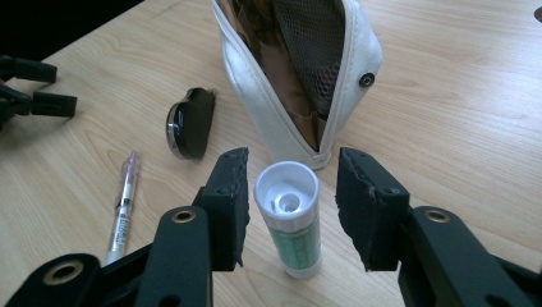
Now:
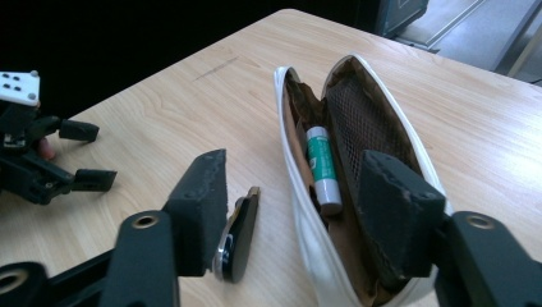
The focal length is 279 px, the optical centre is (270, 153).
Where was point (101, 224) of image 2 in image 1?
[67, 144]
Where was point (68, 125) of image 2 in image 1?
[23, 64]
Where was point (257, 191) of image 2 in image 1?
[212, 91]
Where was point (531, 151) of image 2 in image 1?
[471, 22]
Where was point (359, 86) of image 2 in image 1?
out of view
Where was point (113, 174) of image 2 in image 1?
[72, 99]
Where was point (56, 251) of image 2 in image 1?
[25, 170]
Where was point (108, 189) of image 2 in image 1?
[71, 116]
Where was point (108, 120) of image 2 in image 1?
[66, 64]
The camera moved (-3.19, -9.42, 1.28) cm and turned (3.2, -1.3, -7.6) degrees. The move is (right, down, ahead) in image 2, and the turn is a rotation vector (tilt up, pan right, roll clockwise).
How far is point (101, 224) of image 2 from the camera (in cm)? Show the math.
Same point in image 1: (67, 144)
Lens distortion: small
Corrected for the turn = (67, 144) rotated by (-3.2, 1.3, 7.6) degrees = (79, 134)
Shift in y = 134 - 224 = -90 px
Pixels from centre = 134 - 153 = -19 px
Depth = (focal length * move down - pixels from centre * move ahead) / shift = (279 * (-9.42) - (-19) * 1.28) / (-90) = (-2628.18 - (-24.32)) / (-90) = -2603.86 / (-90) = 28.9 cm
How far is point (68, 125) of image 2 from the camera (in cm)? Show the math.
Same point in image 1: (23, 64)
Lens distortion: small
Corrected for the turn = (23, 64) rotated by (-3.2, 1.3, 7.6) degrees = (51, 52)
Shift in y = 52 - 125 = -73 px
Pixels from centre = 52 - 153 = -101 px
Depth = (focal length * move down - pixels from centre * move ahead) / shift = (279 * (-9.42) - (-101) * 1.28) / (-73) = (-2628.18 - (-129.28)) / (-73) = -2498.9 / (-73) = 34.2 cm
